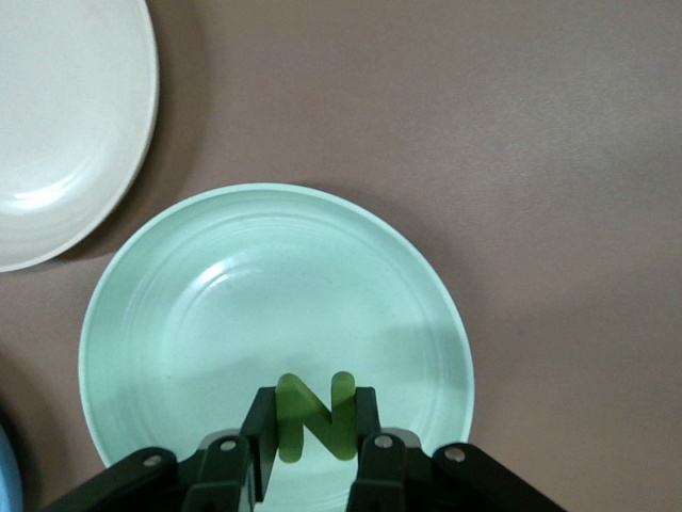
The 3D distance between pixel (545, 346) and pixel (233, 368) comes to 0.167 m.
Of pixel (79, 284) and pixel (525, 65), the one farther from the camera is pixel (79, 284).
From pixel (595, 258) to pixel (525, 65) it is 0.102 m.
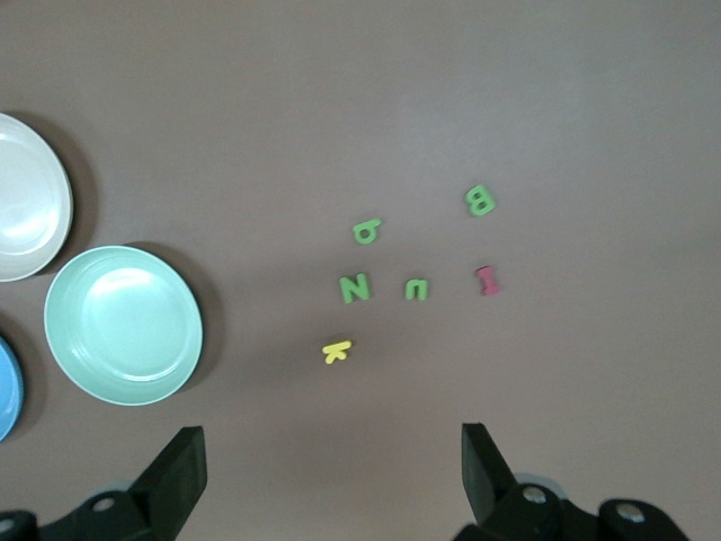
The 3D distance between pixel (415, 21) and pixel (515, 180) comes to 0.201 m.
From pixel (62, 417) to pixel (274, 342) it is 0.314 m.
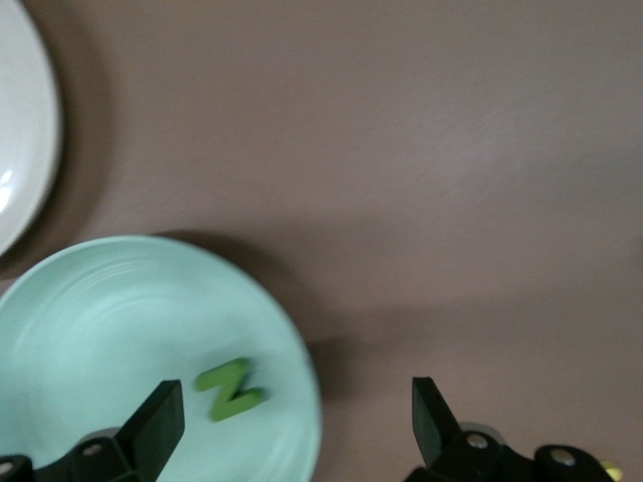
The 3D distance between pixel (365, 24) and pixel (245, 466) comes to 0.264 m.
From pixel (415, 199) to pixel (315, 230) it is 0.059 m.
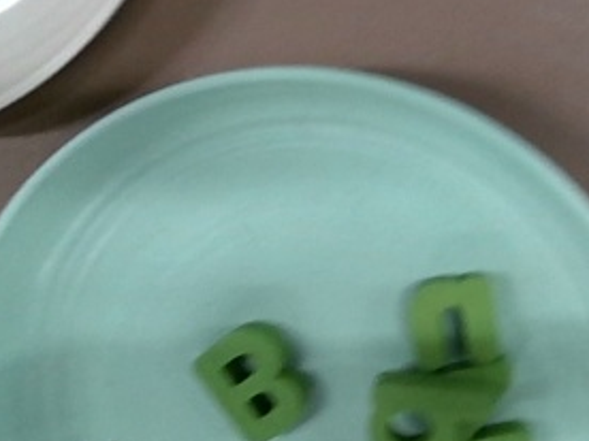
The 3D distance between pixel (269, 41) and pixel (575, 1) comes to 0.085 m.
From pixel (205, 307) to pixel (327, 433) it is 0.051 m.
